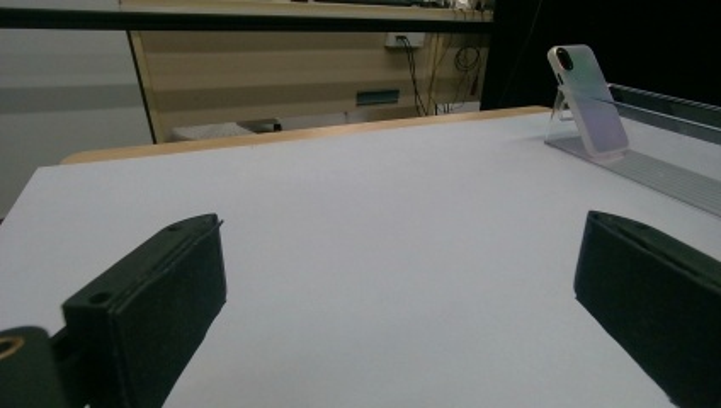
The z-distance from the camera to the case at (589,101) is 16.6 inches.
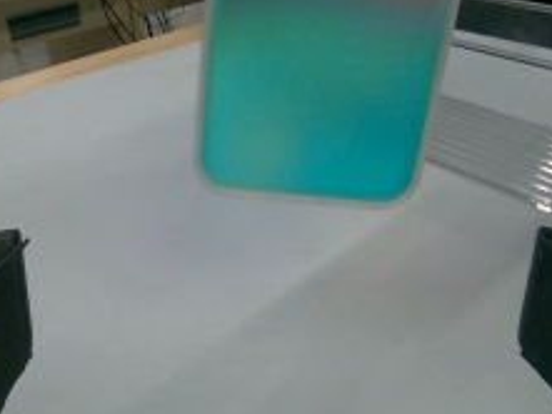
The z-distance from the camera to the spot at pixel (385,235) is 10.6 inches.
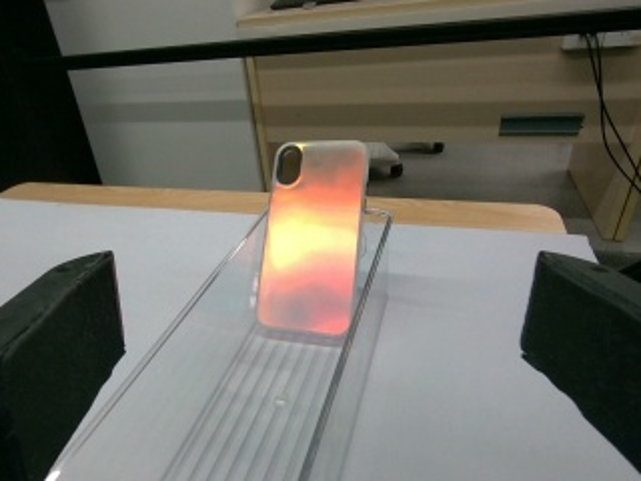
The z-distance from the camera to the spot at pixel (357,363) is 9.6 inches.
